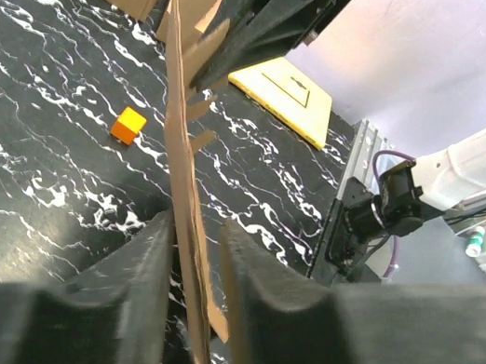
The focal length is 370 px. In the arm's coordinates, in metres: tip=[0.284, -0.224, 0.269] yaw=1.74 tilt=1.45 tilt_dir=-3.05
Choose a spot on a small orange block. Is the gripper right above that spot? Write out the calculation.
Small orange block: pixel (129, 123)
Where the gripper would land: (60, 322)
Offset right in the image ~ 0.029 m
Offset up in the image ~ 0.225 m
Image right, in the arm's axes = (cos(yaw), sin(yaw)) = (cos(1.74), sin(1.74)) = (-0.168, 0.986)
Image up, in the arm's axes = (-sin(yaw), cos(yaw)) = (-0.986, -0.168)
Move = offset right * image right + offset up * image up = 0.029 * (-0.168, 0.986) + 0.225 * (-0.986, -0.168) = (-0.227, -0.009) m
Target = tip + move = (0.284, -0.224) + (-0.227, -0.009) = (0.057, -0.233) m
Length of the move = sqrt((-0.227)**2 + (-0.009)**2) = 0.227 m
Lined up (within 0.02 m)? 0.227 >= 0.02, so no
